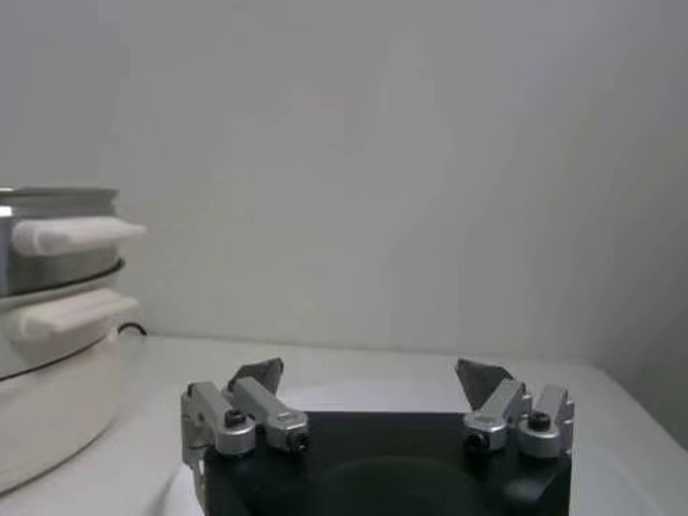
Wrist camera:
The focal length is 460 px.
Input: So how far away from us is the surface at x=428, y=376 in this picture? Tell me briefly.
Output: Close to 0.555 meters.
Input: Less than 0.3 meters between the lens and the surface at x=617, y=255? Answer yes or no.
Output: No.
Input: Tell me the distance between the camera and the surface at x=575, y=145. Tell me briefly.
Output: 0.568 meters from the camera.
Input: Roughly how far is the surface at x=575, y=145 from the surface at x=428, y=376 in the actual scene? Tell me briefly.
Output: It comes to 0.341 meters.
